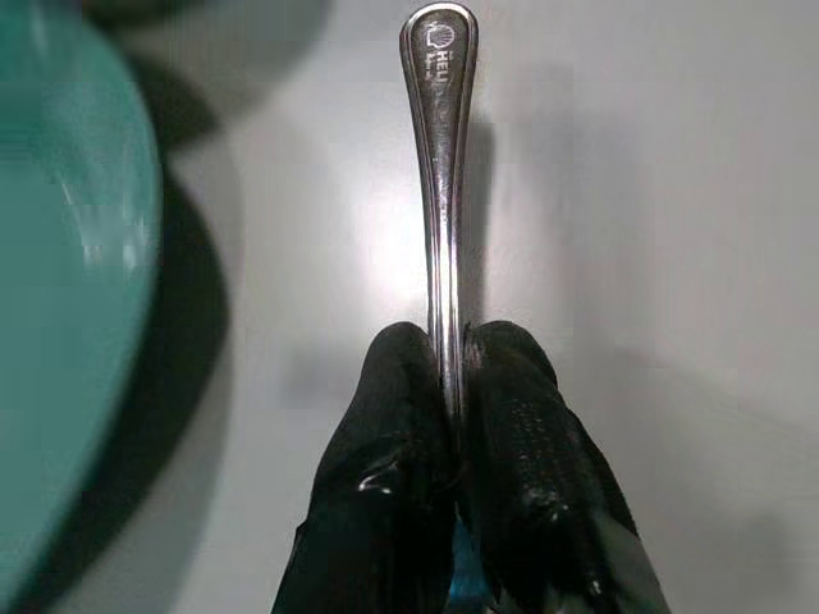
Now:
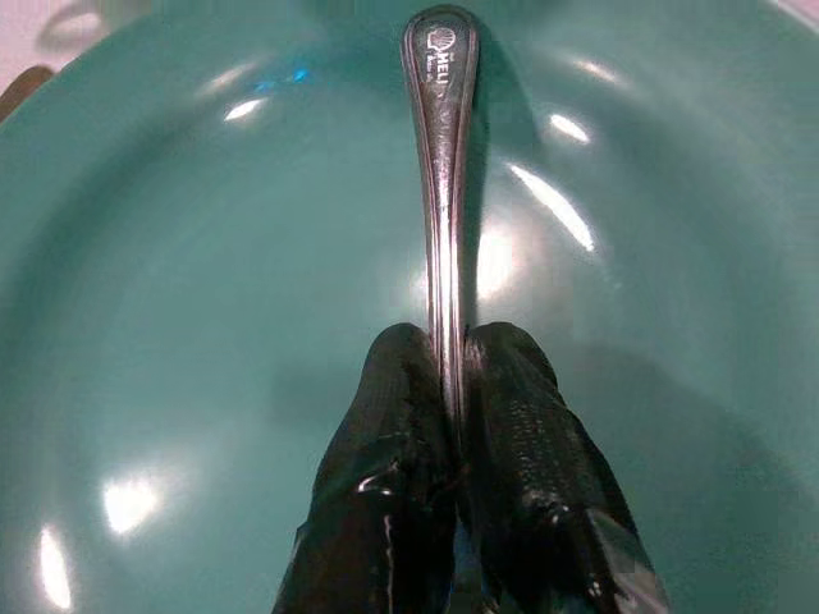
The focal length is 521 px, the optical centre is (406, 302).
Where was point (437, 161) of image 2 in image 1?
moved
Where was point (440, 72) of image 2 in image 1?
moved
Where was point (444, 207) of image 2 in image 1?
moved
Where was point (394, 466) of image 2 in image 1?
on the gripper
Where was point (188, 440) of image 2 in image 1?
out of view
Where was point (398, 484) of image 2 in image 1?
on the gripper
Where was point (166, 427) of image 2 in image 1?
out of view
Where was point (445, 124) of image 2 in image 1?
moved
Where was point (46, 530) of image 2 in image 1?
out of view
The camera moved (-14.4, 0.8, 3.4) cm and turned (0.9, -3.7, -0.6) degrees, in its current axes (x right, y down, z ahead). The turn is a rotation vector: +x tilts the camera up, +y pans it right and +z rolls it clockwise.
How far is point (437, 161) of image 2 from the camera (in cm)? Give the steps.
Same point in image 1: it moved, so can't triangulate
Depth by eye: about 11.0 cm
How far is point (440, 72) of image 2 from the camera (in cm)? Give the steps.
Same point in image 1: it moved, so can't triangulate
Depth by eye: about 11.5 cm
